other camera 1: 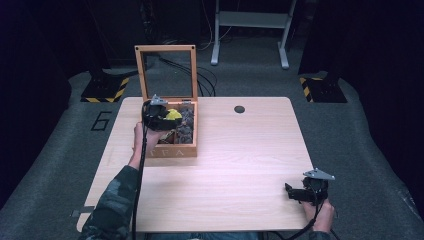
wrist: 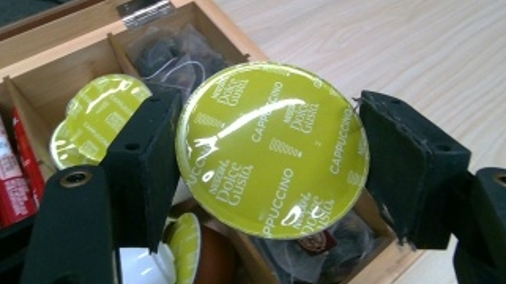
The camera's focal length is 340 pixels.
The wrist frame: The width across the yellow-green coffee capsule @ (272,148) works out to 46 millimeters.
